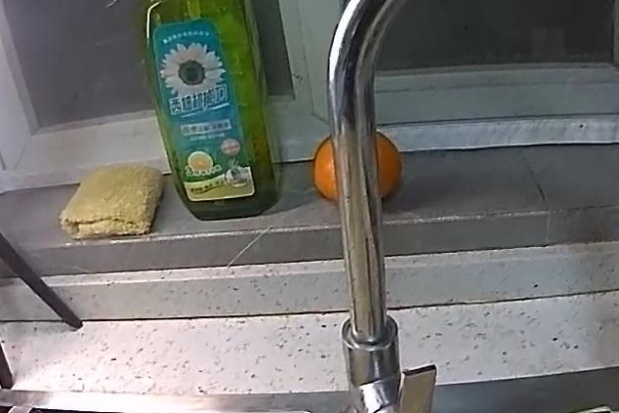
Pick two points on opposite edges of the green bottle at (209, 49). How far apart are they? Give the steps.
Physical size ≈ 8.9 cm
Edge pixels: (146, 60), (258, 42)
Apparent size = √((258 − 146)² + (60 − 42)²) = 113 px
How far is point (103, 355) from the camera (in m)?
0.534
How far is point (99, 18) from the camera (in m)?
0.551
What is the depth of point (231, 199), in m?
0.517
